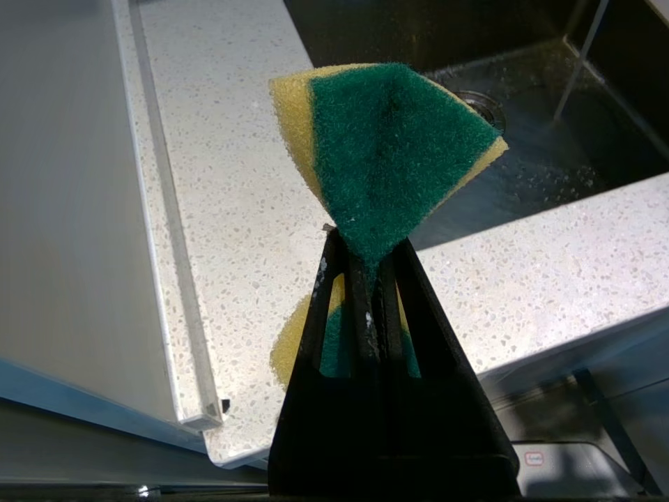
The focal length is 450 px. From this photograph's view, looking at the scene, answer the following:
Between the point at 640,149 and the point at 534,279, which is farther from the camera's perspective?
the point at 640,149

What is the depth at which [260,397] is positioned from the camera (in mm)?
303

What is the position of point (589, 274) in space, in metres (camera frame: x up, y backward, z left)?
(-0.017, -0.326, -0.183)

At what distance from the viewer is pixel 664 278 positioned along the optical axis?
32.3cm

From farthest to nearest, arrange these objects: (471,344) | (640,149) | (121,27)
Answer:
(640,149) > (121,27) > (471,344)

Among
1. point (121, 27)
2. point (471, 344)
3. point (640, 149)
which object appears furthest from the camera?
point (640, 149)

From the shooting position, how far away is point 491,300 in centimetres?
32.2

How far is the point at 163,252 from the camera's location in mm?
315

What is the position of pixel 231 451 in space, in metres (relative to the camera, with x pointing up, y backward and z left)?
(-0.128, -0.287, 0.066)

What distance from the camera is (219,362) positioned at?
0.31 m

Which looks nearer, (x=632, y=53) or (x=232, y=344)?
(x=232, y=344)

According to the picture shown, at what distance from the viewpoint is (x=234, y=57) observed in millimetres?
474

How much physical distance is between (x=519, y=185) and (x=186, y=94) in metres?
0.46

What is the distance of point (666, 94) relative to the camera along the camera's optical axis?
65.7 cm

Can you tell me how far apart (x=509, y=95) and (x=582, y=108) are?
0.11 meters

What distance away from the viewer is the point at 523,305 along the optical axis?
0.32 meters

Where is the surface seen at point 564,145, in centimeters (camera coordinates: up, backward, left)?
(15.9, -69.1, -34.6)

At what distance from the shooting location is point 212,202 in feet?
1.24

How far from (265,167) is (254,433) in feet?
0.71

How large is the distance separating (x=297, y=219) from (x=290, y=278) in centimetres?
5.2

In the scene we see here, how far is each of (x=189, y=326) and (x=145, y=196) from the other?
108 millimetres

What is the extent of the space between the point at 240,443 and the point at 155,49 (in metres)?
0.41
